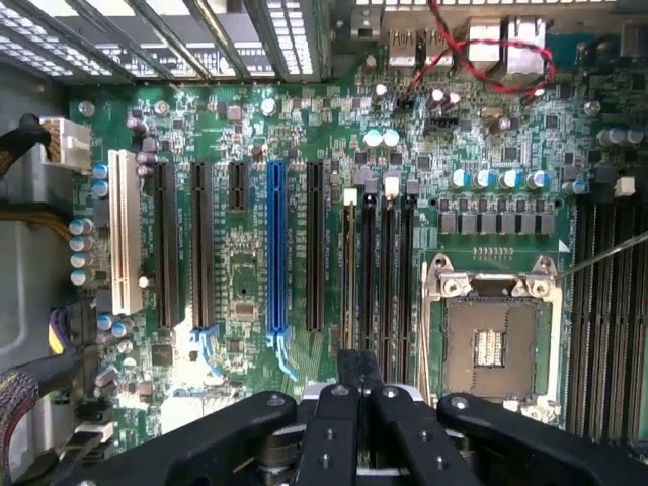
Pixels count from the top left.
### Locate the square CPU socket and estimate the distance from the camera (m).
<492, 340>, 0.215 metres

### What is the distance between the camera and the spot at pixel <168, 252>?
0.210 metres

